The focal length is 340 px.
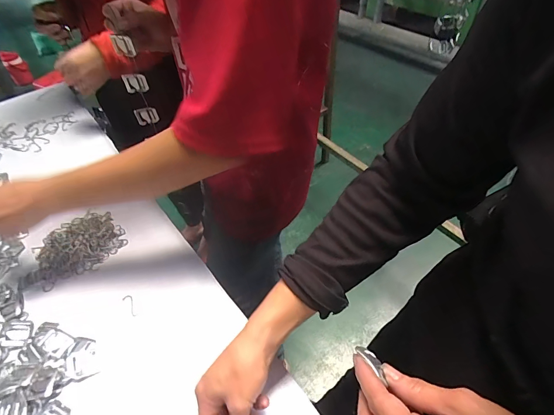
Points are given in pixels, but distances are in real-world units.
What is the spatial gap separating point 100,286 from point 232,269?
26.3cm

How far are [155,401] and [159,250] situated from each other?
0.214 m

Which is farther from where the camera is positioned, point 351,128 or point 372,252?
point 351,128

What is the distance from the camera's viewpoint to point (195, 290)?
484 mm

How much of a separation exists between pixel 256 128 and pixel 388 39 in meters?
2.571

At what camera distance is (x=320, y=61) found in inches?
20.30

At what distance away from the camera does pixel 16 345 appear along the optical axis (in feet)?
1.438

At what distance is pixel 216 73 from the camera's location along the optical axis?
1.060 ft

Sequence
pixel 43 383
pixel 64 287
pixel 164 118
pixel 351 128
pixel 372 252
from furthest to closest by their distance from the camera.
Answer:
pixel 351 128 > pixel 164 118 > pixel 64 287 > pixel 43 383 > pixel 372 252

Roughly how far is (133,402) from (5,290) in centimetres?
26.3

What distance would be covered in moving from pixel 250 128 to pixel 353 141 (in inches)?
66.68

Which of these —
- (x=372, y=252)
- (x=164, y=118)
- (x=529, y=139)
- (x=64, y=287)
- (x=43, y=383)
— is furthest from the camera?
(x=164, y=118)

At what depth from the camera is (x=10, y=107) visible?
0.792m

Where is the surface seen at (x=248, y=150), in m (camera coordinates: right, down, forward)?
(-0.032, -0.066, 0.396)

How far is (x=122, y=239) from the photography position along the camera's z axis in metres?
0.550

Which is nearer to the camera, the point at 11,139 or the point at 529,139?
the point at 529,139

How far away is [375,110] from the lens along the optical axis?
218.9 cm

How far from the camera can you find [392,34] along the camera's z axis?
253.5cm

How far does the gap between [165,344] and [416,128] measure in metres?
0.385

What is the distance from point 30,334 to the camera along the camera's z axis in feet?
1.474

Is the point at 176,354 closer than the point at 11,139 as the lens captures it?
Yes

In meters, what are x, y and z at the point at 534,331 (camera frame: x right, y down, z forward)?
(0.194, 0.093, 0.257)

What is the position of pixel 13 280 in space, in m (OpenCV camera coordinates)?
(-0.381, 0.105, 0.506)
